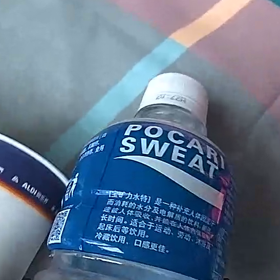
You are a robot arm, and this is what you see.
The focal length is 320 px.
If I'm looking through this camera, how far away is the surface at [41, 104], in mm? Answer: approx. 179 mm
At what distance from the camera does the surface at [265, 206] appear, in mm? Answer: approx. 147 mm
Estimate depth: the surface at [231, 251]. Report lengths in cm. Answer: approx. 13.9 cm
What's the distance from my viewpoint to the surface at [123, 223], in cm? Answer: approx. 8.7 cm
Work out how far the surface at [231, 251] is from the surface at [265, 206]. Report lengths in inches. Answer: approx. 1.1 in
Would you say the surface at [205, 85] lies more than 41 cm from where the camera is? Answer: no
